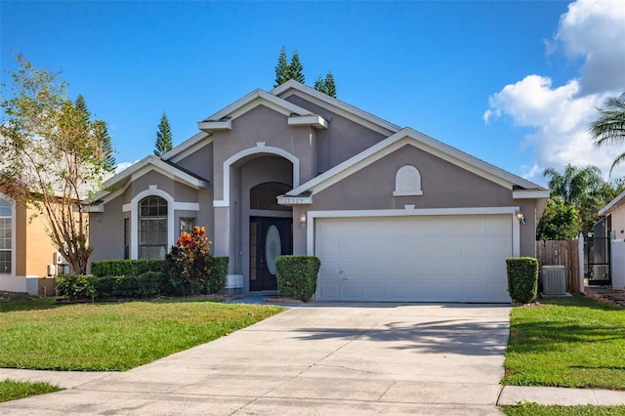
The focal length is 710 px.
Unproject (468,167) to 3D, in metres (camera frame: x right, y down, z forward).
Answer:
(4.09, -1.06, 18.62)

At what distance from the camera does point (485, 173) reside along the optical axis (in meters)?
18.5

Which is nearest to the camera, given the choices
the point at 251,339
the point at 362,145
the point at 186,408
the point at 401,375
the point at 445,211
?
the point at 186,408

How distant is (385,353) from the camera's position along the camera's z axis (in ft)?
37.7

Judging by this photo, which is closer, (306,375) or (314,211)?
(306,375)

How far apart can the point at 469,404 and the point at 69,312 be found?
12.6 meters

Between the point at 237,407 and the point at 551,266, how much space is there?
1404 cm

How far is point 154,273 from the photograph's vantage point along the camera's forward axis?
68.8 ft

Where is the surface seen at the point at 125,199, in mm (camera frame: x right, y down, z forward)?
(-6127, -272, 23234)

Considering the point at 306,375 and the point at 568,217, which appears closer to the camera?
the point at 306,375

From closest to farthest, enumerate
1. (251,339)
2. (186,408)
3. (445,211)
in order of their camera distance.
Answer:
(186,408)
(251,339)
(445,211)

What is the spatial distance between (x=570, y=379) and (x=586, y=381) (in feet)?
0.63

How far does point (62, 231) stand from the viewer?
2180 cm

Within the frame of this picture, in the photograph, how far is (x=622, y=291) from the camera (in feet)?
71.3

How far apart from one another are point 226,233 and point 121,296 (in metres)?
3.63

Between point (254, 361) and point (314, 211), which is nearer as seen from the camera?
point (254, 361)

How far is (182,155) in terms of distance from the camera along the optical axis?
76.5 ft

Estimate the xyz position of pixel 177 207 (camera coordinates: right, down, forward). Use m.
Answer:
(-4.20, -0.02, 22.03)

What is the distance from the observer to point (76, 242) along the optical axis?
2202 cm

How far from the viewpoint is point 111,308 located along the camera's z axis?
18172 millimetres

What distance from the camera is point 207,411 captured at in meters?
8.08

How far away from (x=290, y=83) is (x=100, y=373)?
48.0 feet

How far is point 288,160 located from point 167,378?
13528 millimetres
